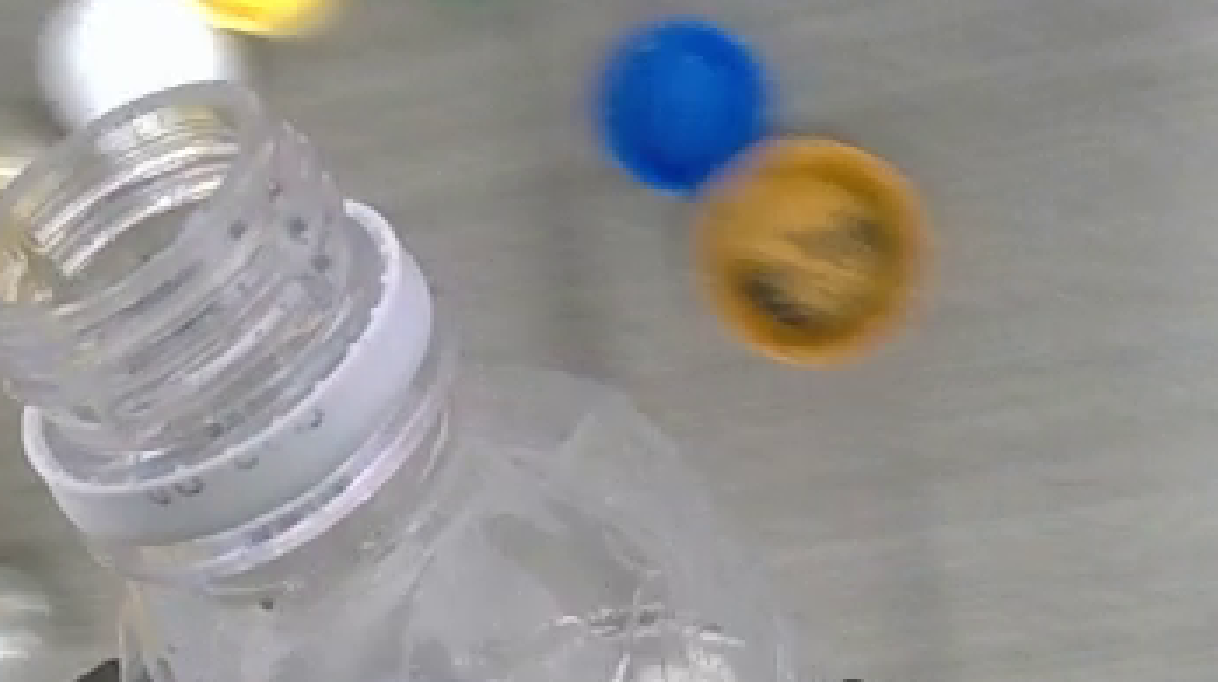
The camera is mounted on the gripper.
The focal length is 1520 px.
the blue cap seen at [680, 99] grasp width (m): 0.031
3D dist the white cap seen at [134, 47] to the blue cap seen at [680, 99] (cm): 10.4
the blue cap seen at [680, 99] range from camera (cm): 28.0
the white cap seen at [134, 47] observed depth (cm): 28.6
